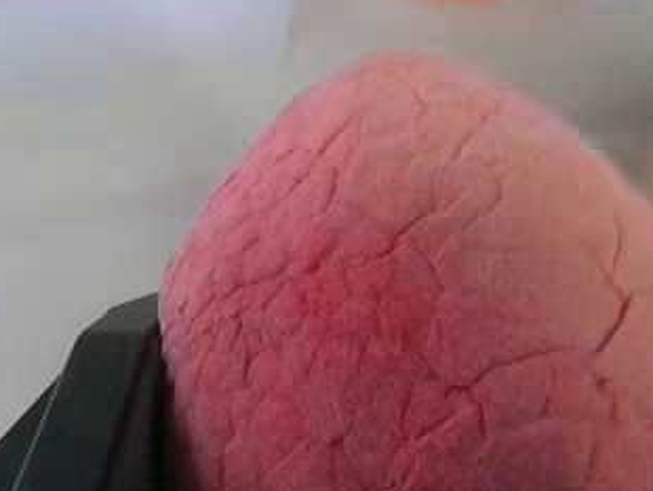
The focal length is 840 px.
Question: Next, the distance between the peach at (424, 376) and the surface at (603, 340). Tell me briefly.
Answer: Around 0.015 metres.

Question: What's the depth of the peach at (424, 376) in this frame? Answer in a sentence.
Answer: Its depth is about 0.066 metres.

Question: Please tell me the depth of the surface at (437, 169) as seen from the camera. Tell me briefly.
Answer: Somewhere near 0.073 metres.

Question: Compute the depth of the surface at (401, 224) in camera coordinates. Answer in a sentence.
Answer: I'd estimate 0.071 metres.

Question: What distance separates the surface at (580, 485) from the camera? Tell me briefly.
Answer: Estimated at 0.064 metres.

Question: need distance the surface at (5, 460) to the surface at (437, 169)
Tell me briefly.
Answer: About 0.044 metres.

Question: What distance separates the surface at (357, 194) from the camera? Tell me briefly.
Answer: 0.073 metres.

